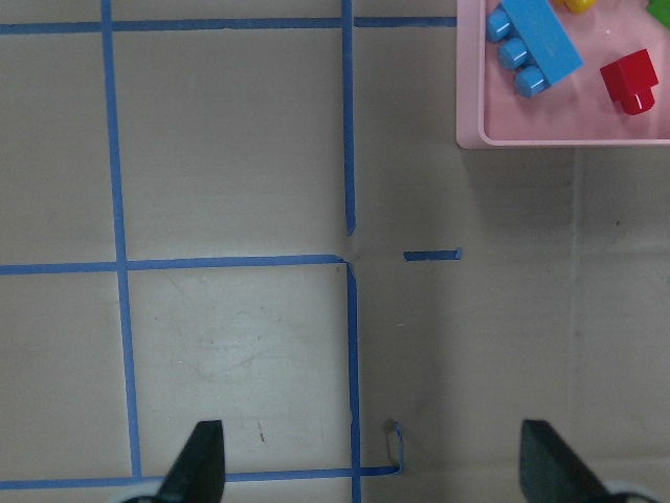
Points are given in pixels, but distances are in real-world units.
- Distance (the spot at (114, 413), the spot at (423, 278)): 36.1cm
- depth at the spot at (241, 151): 49.7cm
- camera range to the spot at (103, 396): 51.8cm
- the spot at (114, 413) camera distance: 52.1cm
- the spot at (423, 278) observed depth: 51.6cm
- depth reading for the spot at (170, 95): 48.9cm
